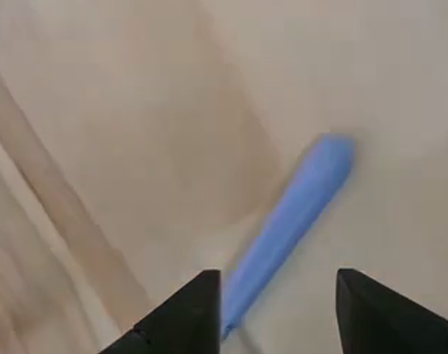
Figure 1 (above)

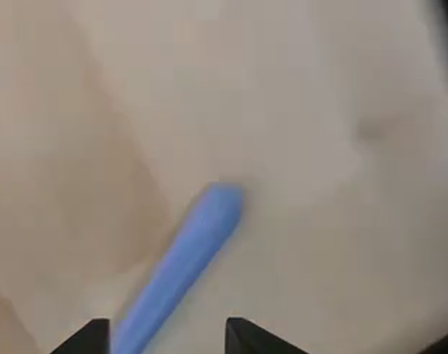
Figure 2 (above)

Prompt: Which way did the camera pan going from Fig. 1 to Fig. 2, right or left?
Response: Right.

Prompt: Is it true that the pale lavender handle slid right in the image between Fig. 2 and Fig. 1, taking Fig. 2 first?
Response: Yes.

